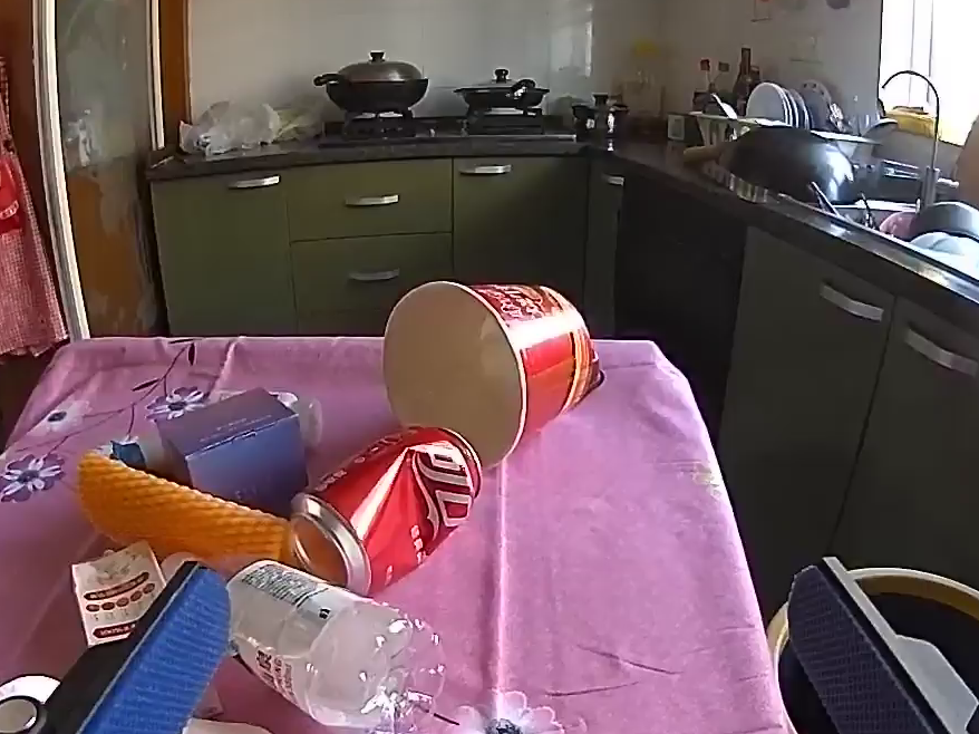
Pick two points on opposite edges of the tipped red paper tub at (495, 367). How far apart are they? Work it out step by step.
True size ≈ 12.1 cm
Opposite edges: (487, 465), (496, 285)
Apparent size = sqrt((496 - 487)^2 + (465 - 285)^2) = 180 px
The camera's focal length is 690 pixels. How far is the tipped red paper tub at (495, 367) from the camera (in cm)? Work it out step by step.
Depth = focal length * true size / apparent size = 690 * 12.1 / 180 = 46.4 cm
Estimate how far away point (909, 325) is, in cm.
74.6
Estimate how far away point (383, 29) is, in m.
2.108
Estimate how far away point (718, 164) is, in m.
1.394
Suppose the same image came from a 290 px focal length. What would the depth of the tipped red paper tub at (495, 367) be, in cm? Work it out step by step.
Depth = focal length * true size / apparent size = 290 * 12.1 / 180 = 19.5 cm
